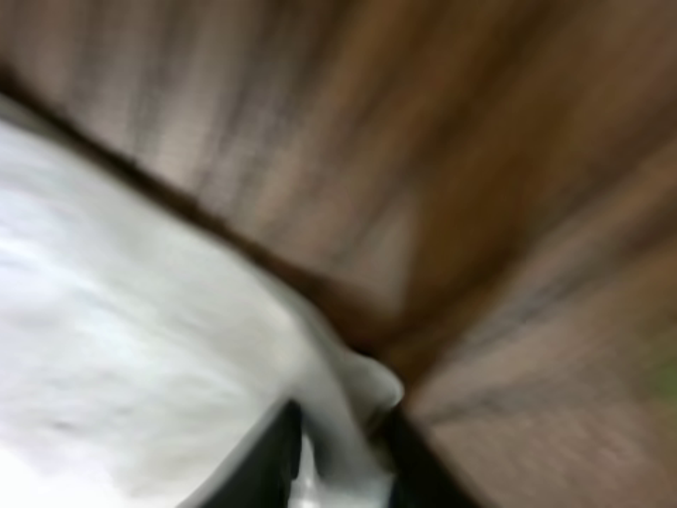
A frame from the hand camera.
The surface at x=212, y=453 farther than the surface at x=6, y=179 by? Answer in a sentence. The front-to-back separation from the surface at x=6, y=179 back to the surface at x=212, y=453 is 48 mm.
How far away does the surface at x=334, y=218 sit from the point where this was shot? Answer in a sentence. The range from the camera to the surface at x=334, y=218 is 64 mm.
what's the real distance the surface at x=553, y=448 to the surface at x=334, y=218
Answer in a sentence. As the crow flies, the surface at x=553, y=448 to the surface at x=334, y=218 is 71 mm.
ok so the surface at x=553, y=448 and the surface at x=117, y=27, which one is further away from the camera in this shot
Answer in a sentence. Of the surface at x=553, y=448 and the surface at x=117, y=27, the one sitting further away is the surface at x=553, y=448.
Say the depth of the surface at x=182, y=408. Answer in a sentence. Seen from the camera, the surface at x=182, y=408 lies at a depth of 100 mm.
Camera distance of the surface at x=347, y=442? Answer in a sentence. The z-distance from the camera to the surface at x=347, y=442 is 84 mm.
